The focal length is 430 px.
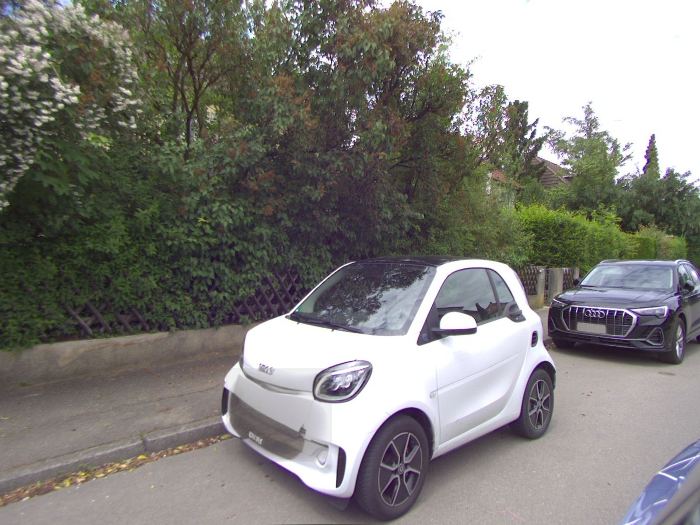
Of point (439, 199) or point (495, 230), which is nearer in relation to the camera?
point (439, 199)

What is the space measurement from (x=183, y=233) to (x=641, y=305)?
6.68 metres

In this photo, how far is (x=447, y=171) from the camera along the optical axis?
930 centimetres

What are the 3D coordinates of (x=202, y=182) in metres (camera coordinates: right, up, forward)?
(-2.00, 1.05, 5.76)

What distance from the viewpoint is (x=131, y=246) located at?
497 centimetres

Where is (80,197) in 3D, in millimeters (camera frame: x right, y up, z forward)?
(-2997, 688, 4645)

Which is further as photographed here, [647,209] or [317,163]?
[647,209]

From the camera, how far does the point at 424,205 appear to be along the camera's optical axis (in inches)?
358

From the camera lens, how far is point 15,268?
419 centimetres

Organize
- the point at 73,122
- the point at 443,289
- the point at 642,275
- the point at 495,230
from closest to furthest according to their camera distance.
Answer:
1. the point at 443,289
2. the point at 73,122
3. the point at 642,275
4. the point at 495,230

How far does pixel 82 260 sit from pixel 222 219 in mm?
1589

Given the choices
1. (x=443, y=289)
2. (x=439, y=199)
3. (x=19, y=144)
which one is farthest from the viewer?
(x=439, y=199)

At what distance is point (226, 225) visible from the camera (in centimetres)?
551

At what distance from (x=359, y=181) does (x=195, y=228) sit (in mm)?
2875

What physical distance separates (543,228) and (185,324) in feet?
41.6

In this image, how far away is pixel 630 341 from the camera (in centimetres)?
689

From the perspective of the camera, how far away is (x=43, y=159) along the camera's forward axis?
3.78 metres

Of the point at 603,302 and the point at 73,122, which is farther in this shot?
the point at 603,302

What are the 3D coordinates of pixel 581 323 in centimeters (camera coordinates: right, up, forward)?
(374, -94, 731)

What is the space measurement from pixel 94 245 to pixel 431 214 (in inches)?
243

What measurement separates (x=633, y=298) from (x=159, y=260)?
695cm

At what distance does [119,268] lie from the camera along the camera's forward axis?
4.86 metres

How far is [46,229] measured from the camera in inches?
172
